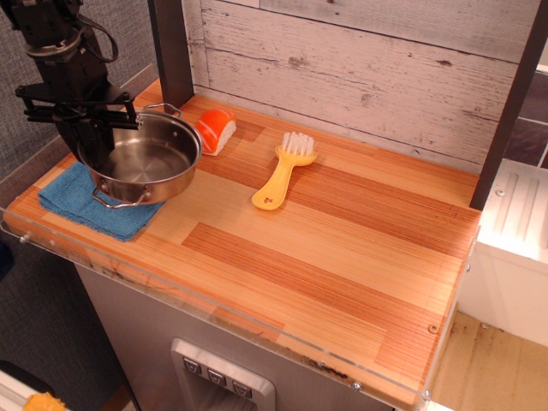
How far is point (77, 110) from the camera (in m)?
0.428
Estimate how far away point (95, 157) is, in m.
0.443
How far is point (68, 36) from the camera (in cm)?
38.0
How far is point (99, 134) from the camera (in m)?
0.424
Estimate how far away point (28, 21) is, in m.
0.361
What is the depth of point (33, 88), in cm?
42.4
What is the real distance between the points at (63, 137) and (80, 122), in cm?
2.7
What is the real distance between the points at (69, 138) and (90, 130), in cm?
2.5
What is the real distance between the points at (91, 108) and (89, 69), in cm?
3.0
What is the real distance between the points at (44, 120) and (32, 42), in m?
0.082
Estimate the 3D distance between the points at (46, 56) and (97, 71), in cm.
5.3
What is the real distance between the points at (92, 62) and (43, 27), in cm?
5.1
